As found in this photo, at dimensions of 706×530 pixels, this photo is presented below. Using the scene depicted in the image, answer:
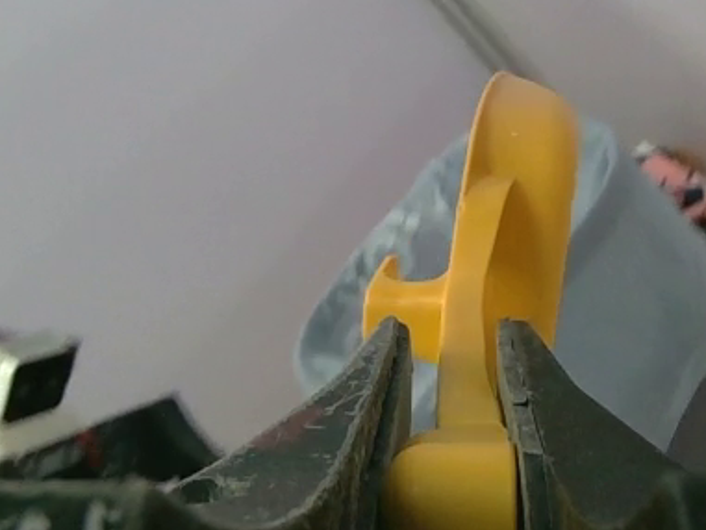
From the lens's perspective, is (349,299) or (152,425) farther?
(349,299)

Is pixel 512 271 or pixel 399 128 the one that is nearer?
pixel 512 271

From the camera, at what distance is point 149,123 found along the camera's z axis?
0.878 meters

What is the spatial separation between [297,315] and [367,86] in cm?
28.0

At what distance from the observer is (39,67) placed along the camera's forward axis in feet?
2.756

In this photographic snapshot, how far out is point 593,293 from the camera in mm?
416

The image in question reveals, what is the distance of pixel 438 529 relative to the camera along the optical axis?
9.9 cm

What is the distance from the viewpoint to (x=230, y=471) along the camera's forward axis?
0.088 m

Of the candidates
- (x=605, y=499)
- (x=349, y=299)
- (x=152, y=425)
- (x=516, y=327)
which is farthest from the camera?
(x=349, y=299)

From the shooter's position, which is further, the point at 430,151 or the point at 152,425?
the point at 430,151

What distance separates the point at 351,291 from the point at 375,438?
0.520 m

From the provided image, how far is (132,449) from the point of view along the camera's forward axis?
1.655 feet

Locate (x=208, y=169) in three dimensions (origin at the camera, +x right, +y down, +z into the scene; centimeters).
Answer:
(-15.2, -10.5, 90.2)

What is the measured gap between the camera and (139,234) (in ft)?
2.909

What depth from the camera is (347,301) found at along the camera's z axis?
2.054 ft

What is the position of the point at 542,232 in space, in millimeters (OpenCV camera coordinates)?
(49, -8, 201)

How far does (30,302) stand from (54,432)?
414 mm

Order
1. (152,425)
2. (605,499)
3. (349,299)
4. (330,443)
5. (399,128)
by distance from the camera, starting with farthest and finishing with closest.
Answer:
(399,128) → (349,299) → (152,425) → (330,443) → (605,499)

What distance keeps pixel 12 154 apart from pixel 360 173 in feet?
1.181

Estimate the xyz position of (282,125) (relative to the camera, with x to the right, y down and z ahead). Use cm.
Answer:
(-7.6, -15.9, 92.1)

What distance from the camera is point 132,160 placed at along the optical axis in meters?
0.877

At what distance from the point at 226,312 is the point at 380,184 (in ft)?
0.753

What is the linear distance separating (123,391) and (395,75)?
18.31 inches
